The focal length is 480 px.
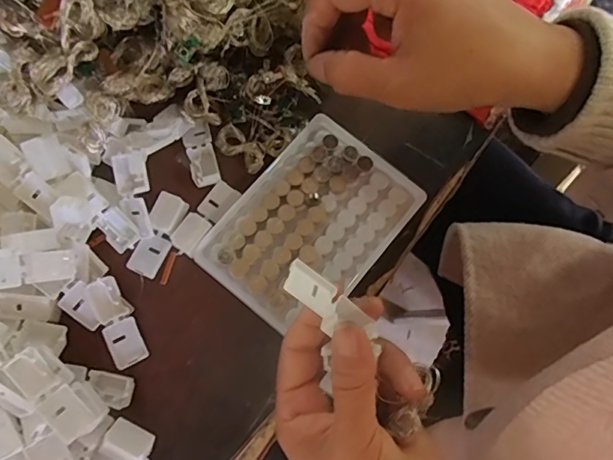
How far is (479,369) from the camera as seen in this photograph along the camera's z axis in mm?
373

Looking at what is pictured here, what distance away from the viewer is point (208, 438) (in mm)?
291

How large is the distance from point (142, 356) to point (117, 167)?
12.0cm

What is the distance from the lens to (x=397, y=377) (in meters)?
0.240

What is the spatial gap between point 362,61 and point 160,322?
0.199 m

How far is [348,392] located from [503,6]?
0.198 metres

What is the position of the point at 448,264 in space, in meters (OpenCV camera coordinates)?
(0.140, 0.034, 0.477)

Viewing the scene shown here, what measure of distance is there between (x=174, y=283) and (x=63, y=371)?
80 mm

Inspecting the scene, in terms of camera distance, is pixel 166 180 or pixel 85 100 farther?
pixel 166 180

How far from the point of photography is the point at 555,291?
0.394m

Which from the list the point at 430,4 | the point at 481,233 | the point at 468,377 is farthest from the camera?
the point at 481,233

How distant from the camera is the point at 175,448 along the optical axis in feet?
0.949

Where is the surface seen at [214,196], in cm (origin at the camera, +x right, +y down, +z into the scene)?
(-6.2, -2.2, 32.6)

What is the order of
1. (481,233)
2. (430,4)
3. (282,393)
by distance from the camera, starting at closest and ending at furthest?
(430,4) < (282,393) < (481,233)

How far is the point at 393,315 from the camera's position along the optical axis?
1.025 metres

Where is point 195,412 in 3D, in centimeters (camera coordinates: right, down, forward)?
(-6.8, 11.1, 29.4)

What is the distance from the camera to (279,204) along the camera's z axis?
313 millimetres

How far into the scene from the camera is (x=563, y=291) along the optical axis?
1.283 feet

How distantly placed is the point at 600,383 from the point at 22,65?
1.057 ft

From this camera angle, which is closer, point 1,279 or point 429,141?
point 1,279

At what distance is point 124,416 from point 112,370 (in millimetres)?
28

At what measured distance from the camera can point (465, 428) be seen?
33.8cm

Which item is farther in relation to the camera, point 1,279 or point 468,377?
point 468,377
